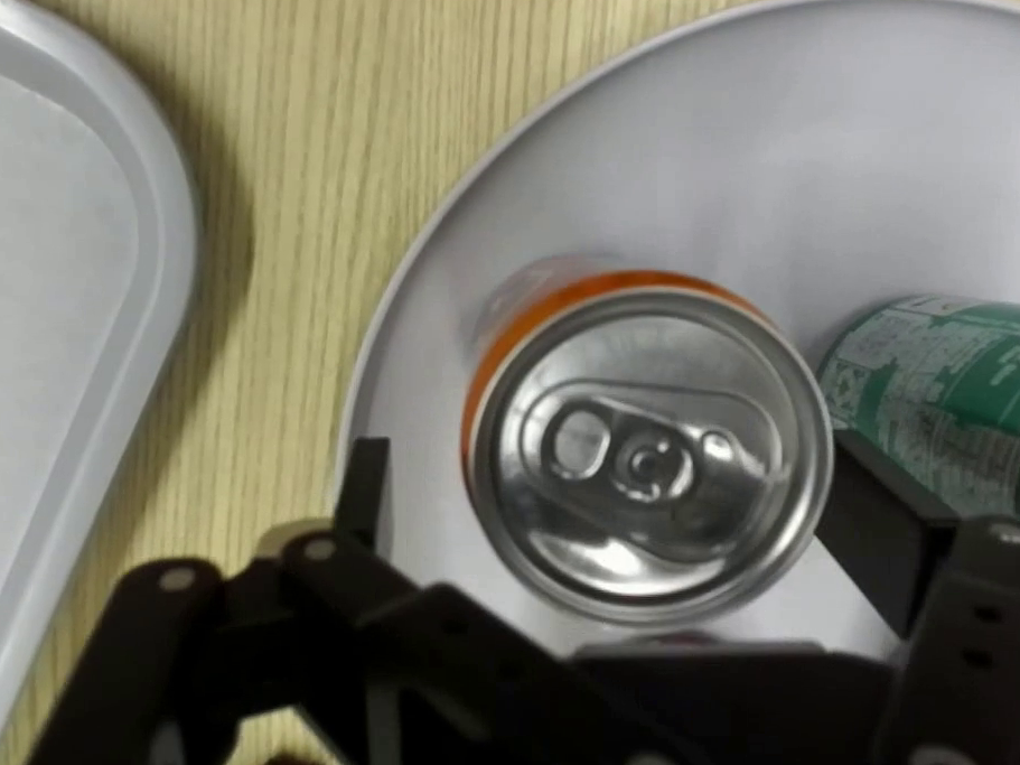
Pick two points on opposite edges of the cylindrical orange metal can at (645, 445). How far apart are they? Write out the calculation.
Real size ≈ 6.1 cm
Endpoints: (622, 623), (669, 271)
Apparent size = sqrt((669 - 622)^2 + (623 - 271)^2) = 355 px
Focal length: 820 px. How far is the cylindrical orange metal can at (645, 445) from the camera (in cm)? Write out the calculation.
Distance = focal length * real size / apparent size = 820 * 6.1 / 355 = 14.1 cm
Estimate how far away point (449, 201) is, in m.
0.20
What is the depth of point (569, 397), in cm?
13.8
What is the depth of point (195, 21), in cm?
21.2
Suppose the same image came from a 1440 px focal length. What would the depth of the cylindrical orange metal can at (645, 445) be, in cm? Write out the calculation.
Distance = focal length * real size / apparent size = 1440 * 6.1 / 355 = 24.7 cm
